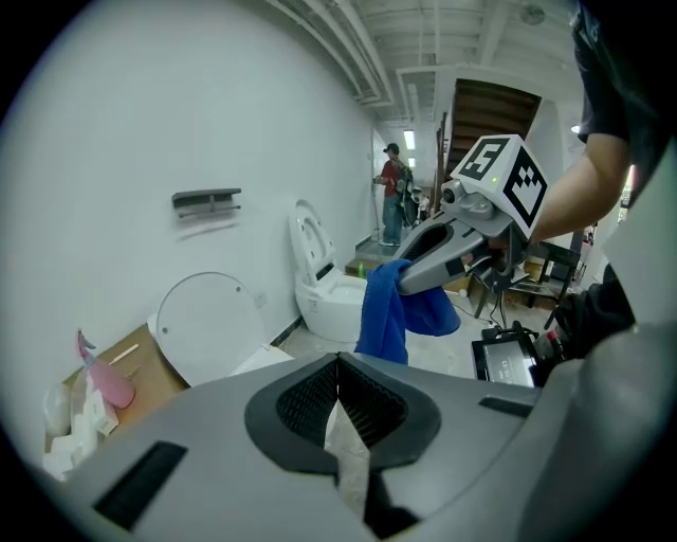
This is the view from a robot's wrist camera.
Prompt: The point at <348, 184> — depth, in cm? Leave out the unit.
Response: 186.1

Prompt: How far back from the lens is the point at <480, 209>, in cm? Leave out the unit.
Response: 11.3

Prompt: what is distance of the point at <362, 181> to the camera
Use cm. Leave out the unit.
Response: 224.0

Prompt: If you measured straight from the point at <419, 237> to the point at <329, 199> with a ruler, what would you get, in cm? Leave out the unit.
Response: 152.6

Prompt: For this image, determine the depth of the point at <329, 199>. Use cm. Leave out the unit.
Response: 152.9

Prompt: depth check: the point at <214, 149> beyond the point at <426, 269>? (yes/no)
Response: yes

